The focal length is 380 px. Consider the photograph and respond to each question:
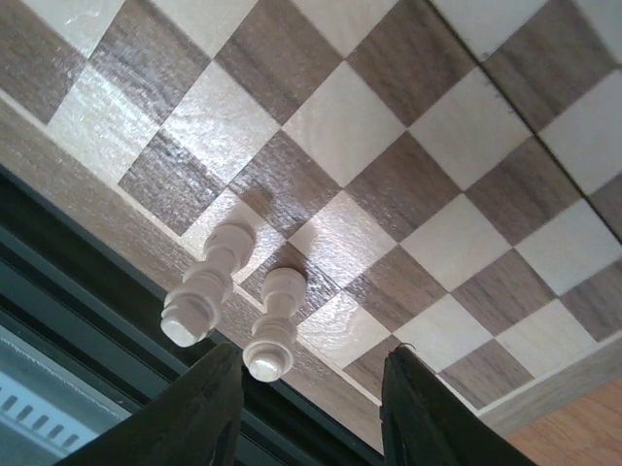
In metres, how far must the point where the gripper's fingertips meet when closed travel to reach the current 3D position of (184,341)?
0.04

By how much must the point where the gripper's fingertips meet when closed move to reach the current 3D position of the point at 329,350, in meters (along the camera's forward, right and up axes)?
(0.074, 0.007, -0.019)

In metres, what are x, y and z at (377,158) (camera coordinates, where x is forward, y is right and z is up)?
(0.133, 0.023, 0.026)

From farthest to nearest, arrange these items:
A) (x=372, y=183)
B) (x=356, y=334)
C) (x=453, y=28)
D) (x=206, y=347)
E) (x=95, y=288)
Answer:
(x=206, y=347) → (x=95, y=288) → (x=356, y=334) → (x=372, y=183) → (x=453, y=28)

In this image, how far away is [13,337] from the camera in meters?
0.21

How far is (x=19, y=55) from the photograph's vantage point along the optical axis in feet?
0.42

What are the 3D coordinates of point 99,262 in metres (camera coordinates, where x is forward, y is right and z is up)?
(0.206, -0.115, -0.016)

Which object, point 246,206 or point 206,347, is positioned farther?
point 206,347

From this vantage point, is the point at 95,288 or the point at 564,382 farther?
the point at 95,288

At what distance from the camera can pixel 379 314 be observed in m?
0.16

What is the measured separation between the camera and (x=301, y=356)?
6.77 inches

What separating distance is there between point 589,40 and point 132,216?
0.17 m

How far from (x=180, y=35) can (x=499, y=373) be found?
0.18 m

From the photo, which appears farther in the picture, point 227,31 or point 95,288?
point 95,288

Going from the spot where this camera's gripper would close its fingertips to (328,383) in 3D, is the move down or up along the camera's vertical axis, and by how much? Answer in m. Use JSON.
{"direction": "down", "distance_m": 0.037}

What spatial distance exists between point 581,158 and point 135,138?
0.510 feet

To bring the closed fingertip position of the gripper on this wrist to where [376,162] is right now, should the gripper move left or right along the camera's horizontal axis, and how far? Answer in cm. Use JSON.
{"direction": "right", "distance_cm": 2.2}

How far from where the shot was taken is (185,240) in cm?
15.2

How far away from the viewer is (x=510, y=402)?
175 millimetres

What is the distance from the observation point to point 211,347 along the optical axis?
224 mm

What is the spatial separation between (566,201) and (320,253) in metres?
0.09

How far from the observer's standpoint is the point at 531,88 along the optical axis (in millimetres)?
120

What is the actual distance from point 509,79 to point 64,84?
0.15m

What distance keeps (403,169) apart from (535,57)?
52 millimetres

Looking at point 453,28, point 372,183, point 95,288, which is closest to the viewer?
point 453,28

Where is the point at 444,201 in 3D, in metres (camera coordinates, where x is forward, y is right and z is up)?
(0.137, 0.048, 0.011)

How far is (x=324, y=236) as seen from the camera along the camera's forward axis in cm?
14.7
